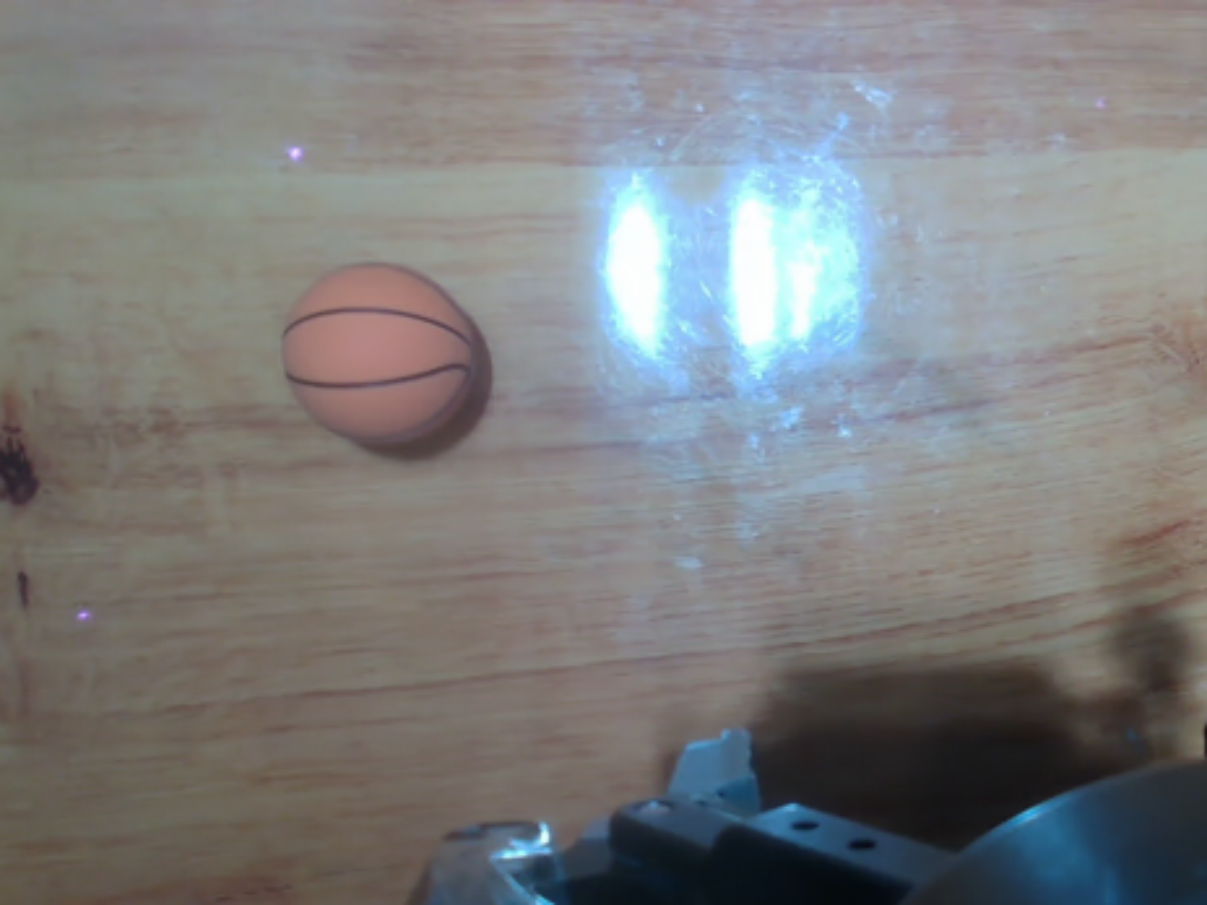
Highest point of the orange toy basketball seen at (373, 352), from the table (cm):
6.0
